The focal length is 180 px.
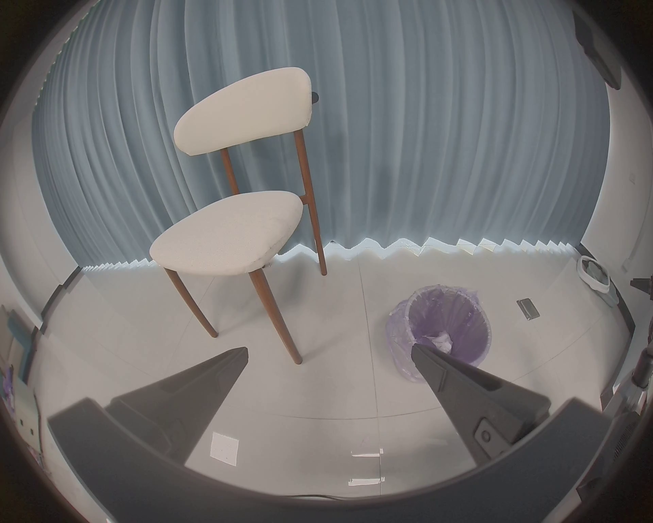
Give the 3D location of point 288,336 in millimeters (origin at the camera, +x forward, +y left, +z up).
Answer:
(434, 101, -193)

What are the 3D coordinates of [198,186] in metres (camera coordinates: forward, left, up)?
(0.691, 0.618, 0.368)

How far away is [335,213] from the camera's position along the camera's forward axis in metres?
0.860

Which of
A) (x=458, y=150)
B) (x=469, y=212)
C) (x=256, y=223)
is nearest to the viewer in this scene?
(x=256, y=223)

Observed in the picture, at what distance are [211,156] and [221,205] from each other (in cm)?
33.9

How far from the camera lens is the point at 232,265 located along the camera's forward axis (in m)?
0.267

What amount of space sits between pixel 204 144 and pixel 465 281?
1211 mm

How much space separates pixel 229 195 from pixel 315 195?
0.403 m

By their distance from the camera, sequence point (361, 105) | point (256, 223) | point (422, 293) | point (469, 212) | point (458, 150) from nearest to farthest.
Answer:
point (256, 223), point (422, 293), point (361, 105), point (458, 150), point (469, 212)

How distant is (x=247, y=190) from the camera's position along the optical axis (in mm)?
751

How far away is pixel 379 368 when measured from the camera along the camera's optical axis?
19.82 inches

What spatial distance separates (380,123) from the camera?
23.14 inches

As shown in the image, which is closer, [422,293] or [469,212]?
[422,293]

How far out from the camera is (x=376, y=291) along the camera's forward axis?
0.747 metres

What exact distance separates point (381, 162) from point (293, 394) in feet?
3.085

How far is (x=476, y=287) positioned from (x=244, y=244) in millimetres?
968

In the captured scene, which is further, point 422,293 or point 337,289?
point 337,289

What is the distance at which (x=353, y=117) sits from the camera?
0.551 meters

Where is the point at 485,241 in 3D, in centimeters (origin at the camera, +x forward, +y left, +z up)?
(92.0, -105.3, 14.3)

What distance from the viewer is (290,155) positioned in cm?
65.9

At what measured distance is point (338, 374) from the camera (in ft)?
1.657

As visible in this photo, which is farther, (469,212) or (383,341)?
(469,212)

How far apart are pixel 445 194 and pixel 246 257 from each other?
38.22 inches
